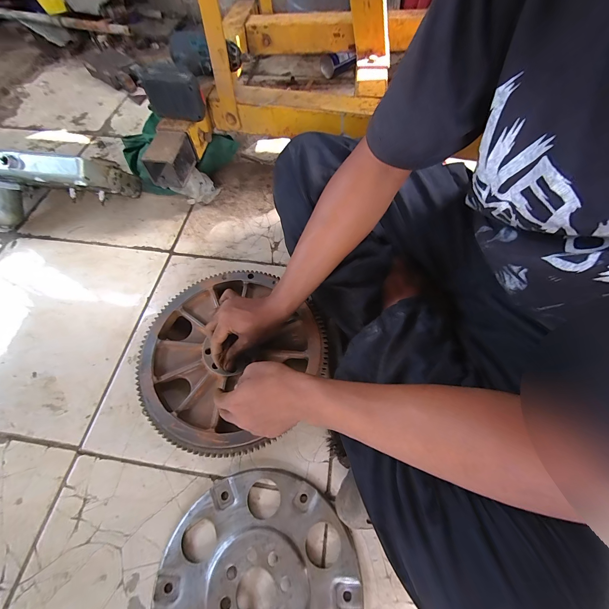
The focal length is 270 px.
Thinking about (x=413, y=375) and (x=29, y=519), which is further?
(x=29, y=519)

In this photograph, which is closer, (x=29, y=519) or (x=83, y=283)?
(x=29, y=519)

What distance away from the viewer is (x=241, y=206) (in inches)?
27.24

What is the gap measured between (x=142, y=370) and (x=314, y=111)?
613 mm

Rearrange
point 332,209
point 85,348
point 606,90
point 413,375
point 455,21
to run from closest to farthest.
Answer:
1. point 606,90
2. point 455,21
3. point 413,375
4. point 332,209
5. point 85,348

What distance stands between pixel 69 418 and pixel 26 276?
34.8 cm

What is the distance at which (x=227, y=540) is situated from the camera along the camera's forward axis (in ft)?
1.21

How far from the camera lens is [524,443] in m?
0.19

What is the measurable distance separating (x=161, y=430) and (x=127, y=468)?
0.09 metres

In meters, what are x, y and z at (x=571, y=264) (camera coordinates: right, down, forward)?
(0.220, -0.033, 0.223)

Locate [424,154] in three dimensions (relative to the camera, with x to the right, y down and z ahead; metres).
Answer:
(0.130, -0.162, 0.292)

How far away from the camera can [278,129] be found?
2.102 ft

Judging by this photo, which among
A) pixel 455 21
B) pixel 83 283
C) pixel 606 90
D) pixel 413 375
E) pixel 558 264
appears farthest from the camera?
pixel 83 283

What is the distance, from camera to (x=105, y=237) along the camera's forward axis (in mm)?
645

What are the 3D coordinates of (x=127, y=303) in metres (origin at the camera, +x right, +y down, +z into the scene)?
(-0.366, -0.001, 0.558)

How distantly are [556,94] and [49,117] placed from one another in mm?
1279

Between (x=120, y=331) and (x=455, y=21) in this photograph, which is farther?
(x=120, y=331)

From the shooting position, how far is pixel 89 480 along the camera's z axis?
0.41 m

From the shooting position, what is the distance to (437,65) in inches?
8.90

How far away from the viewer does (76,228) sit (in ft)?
2.16

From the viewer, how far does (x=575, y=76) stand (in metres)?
0.17

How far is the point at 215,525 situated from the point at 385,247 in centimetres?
46.8

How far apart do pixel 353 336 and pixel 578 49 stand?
36.5cm
